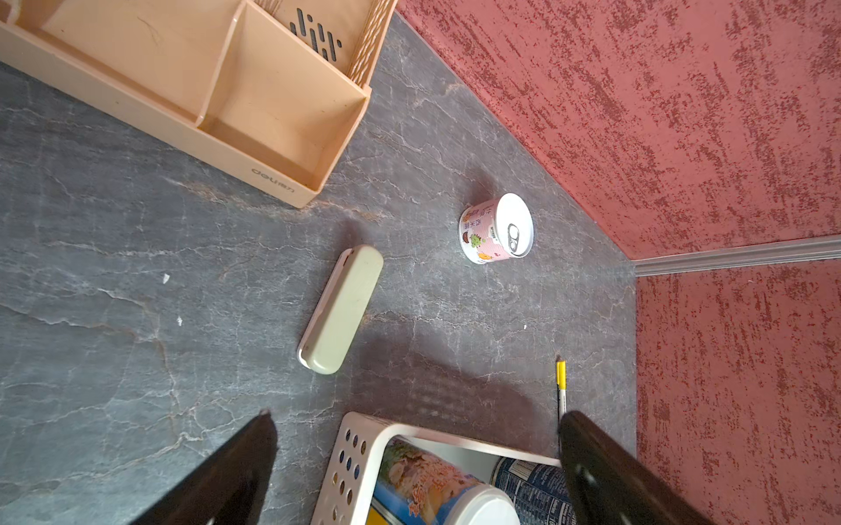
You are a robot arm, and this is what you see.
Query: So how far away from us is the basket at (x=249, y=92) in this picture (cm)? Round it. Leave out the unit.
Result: 23
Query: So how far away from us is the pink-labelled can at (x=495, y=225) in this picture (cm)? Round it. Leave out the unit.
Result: 34
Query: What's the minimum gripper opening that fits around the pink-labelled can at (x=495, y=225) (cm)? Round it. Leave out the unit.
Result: 10
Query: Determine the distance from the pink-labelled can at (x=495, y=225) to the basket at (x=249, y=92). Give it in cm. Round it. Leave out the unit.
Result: 26
